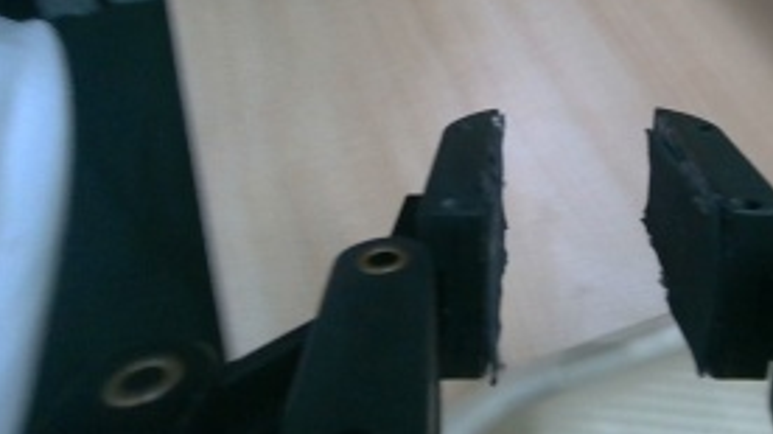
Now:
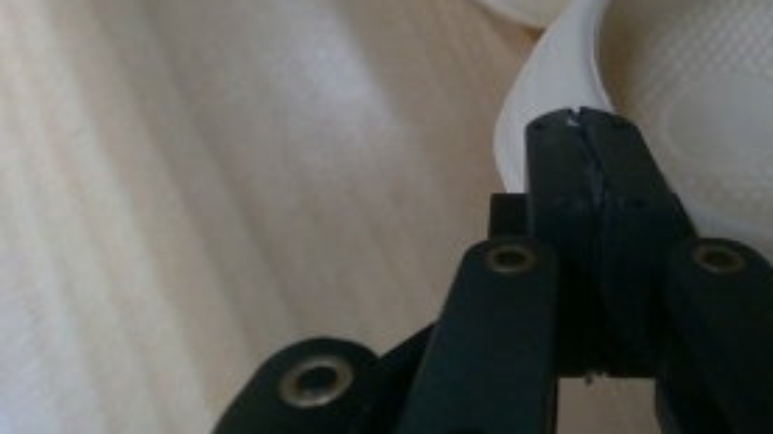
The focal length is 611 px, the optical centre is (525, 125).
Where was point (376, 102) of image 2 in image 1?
out of view
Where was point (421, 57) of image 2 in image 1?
out of view
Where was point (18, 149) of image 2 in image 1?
[675, 5]
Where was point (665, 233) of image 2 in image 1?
on the gripper
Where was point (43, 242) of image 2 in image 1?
[708, 48]
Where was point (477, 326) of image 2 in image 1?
on the gripper
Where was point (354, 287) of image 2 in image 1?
out of view
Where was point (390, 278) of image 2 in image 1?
out of view
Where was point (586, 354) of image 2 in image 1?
on the gripper
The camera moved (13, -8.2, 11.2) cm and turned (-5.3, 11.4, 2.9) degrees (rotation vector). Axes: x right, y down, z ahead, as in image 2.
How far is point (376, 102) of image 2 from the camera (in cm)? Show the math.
In image 1: out of view, so can't triangulate
Estimated depth ~ 16.9 cm
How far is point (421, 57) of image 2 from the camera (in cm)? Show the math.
In image 1: out of view, so can't triangulate
Estimated depth ~ 17.9 cm
